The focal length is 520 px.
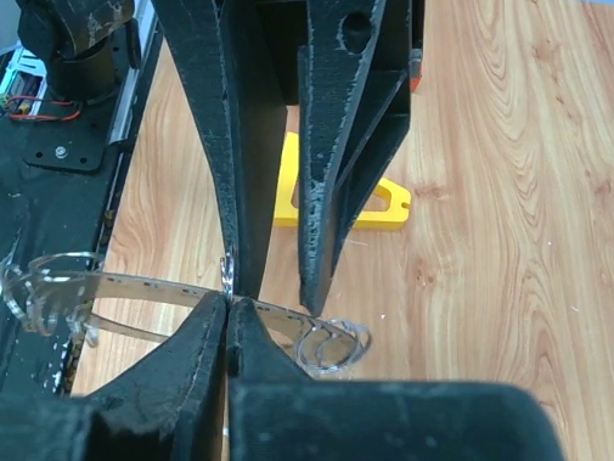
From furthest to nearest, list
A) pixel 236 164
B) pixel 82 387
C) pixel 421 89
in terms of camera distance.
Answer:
pixel 421 89, pixel 82 387, pixel 236 164

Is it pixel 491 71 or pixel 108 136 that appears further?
pixel 491 71

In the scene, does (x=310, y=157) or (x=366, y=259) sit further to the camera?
(x=366, y=259)

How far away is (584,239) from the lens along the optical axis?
52.0cm

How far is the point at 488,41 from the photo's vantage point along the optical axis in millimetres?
633

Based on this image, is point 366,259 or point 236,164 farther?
point 366,259

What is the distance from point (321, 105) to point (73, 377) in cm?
33.9

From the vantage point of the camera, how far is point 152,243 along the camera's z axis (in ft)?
1.434

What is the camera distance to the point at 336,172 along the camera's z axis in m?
0.142

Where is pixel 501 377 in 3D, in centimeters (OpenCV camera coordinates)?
(15.6, 12.0, 43.8)

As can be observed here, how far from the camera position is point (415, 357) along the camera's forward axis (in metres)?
0.432

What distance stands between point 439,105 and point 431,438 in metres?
0.573

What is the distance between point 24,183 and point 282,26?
368 millimetres

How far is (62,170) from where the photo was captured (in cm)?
45.1

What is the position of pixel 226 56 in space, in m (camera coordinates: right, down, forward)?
(-0.021, -0.046, 0.137)

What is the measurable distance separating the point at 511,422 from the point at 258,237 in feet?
0.454

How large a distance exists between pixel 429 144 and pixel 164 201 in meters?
0.271

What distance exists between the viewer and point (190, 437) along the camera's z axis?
0.063 metres

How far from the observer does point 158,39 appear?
550 mm

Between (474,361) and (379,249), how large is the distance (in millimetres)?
120

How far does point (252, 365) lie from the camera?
9.2cm

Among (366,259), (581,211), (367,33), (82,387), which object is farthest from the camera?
(581,211)

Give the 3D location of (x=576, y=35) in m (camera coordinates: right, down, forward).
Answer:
(0.320, -0.233, 0.665)
